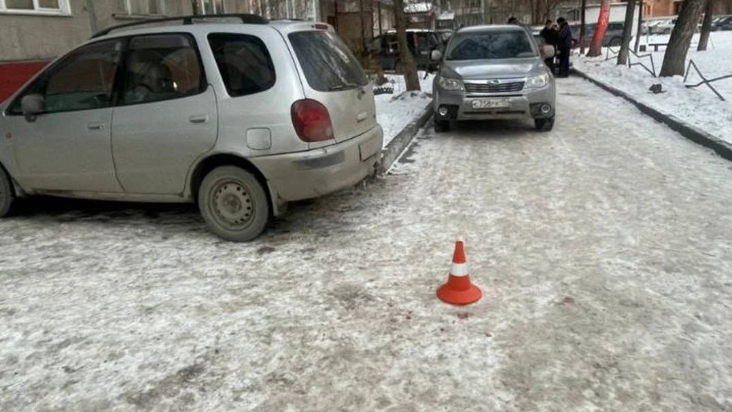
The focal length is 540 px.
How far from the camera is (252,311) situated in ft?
11.3

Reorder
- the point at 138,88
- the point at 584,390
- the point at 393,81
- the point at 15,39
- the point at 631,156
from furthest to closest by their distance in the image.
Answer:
the point at 393,81
the point at 15,39
the point at 631,156
the point at 138,88
the point at 584,390

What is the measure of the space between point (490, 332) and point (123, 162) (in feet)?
11.2

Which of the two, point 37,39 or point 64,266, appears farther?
point 37,39

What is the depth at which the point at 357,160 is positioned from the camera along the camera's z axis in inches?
188

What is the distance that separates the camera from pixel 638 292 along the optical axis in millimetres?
3511

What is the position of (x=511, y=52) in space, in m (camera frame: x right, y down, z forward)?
(2.49, -2.63, 9.03)

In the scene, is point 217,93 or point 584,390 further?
point 217,93

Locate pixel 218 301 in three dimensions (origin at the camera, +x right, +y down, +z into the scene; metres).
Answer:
(-0.95, 0.60, 3.58)

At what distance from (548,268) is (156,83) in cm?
349

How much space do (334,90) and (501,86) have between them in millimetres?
4365

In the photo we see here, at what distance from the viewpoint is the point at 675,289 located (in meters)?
3.52

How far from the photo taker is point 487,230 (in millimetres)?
4656

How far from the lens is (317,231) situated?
4808 millimetres

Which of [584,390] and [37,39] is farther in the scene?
[37,39]

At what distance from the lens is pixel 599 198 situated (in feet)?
17.6

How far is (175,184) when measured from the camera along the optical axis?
4.64 meters

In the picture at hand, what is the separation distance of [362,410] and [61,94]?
4186 mm

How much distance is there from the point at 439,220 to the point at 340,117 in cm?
129

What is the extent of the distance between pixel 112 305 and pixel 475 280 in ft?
7.81

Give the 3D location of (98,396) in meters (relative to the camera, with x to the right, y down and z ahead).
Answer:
(-1.27, 0.89, 2.69)

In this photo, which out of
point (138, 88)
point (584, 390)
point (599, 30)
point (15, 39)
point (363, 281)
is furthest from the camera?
point (599, 30)

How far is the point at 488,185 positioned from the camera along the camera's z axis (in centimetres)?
599
